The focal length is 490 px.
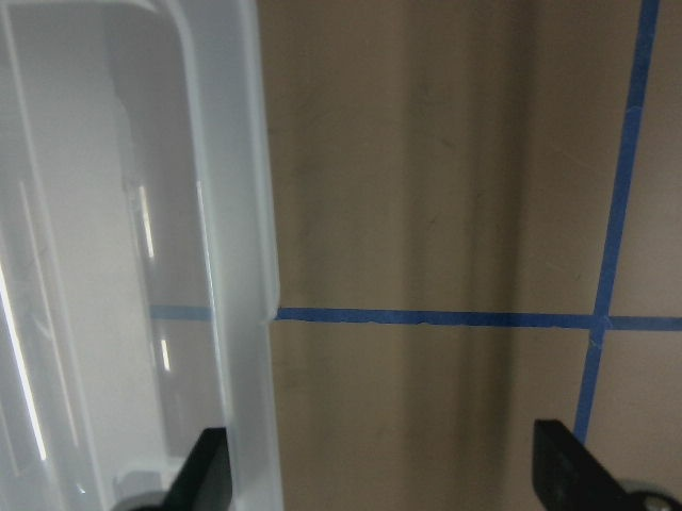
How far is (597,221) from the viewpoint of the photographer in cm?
30.8

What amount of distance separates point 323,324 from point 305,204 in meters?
0.082

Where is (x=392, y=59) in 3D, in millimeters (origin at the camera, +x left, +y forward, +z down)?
(-26, 285, -112)

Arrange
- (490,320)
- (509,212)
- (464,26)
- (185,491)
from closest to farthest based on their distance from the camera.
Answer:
(185,491)
(464,26)
(509,212)
(490,320)

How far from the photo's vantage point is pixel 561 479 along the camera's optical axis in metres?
0.128

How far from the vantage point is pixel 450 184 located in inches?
11.98

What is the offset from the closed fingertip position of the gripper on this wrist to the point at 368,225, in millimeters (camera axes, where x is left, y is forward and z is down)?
(-2, 153, -77)

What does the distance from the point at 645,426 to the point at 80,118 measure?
1.400 ft

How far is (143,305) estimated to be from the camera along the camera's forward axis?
32.8cm

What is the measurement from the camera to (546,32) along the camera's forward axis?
10.99 inches

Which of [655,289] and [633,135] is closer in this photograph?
[633,135]

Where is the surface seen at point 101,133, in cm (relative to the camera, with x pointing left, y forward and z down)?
(14.9, 29.7, -7.2)

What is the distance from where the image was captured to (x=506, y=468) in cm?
36.0

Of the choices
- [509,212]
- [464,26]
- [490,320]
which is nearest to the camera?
[464,26]

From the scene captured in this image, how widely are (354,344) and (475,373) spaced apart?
0.283 ft

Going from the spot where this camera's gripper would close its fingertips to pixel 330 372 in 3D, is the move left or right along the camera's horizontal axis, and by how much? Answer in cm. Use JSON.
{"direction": "left", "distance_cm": 2.2}

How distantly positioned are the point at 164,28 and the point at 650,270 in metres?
0.333

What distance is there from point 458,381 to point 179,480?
0.846 ft

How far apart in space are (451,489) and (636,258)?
210 mm

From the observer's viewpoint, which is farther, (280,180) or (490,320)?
(490,320)

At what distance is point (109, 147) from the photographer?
0.983 feet

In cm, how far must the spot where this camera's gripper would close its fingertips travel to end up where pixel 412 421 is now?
20.4

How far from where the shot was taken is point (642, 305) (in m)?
0.322

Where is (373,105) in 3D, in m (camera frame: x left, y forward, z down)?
(-0.015, 0.293, -0.087)

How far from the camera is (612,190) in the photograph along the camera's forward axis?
0.991 feet

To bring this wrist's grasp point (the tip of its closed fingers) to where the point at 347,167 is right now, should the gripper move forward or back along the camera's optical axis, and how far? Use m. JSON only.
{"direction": "forward", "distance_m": 0.144}

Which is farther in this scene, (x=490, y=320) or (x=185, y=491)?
(x=490, y=320)
